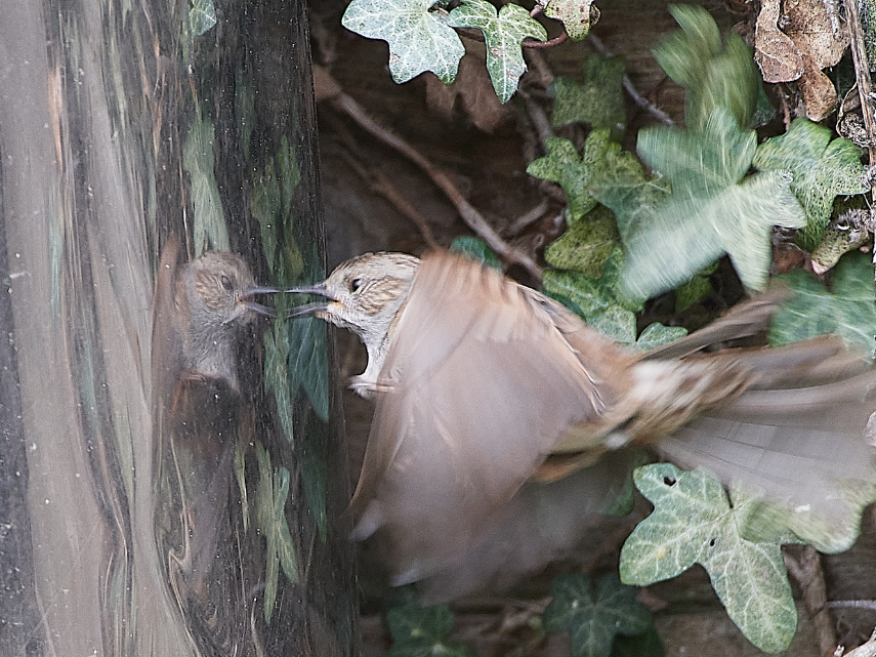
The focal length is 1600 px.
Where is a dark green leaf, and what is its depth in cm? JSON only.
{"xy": [714, 548], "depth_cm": 38.8}
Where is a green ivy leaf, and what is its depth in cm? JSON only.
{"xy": [707, 209], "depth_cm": 37.5}
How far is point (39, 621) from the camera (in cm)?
27.0
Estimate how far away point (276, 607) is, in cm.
31.0
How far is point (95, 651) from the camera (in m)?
0.274
